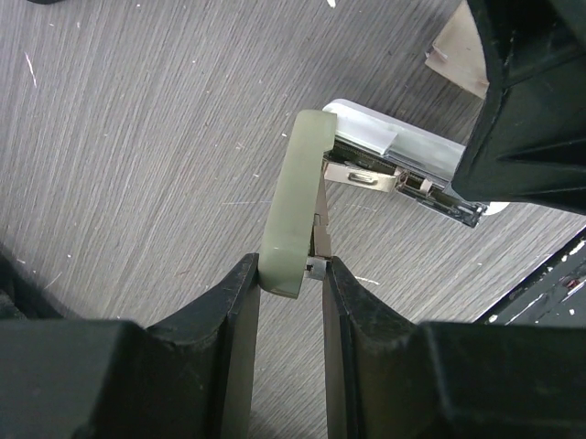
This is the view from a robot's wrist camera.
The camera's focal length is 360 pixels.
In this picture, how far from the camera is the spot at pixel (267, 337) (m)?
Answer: 0.288 m
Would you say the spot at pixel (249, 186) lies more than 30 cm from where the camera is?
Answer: No
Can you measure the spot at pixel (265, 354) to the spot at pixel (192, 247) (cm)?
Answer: 10.6 cm
